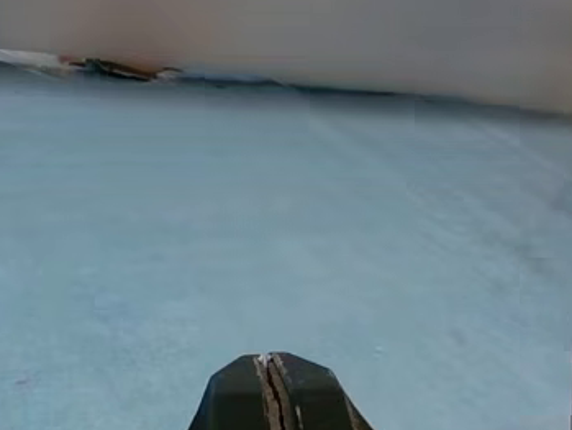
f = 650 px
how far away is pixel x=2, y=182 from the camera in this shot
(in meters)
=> approx. 0.352 meters
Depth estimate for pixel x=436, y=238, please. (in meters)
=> approx. 0.465 meters
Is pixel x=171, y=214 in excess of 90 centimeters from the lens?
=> no
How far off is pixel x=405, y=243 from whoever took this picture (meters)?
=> approx. 0.440 meters
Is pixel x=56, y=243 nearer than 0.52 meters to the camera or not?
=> yes
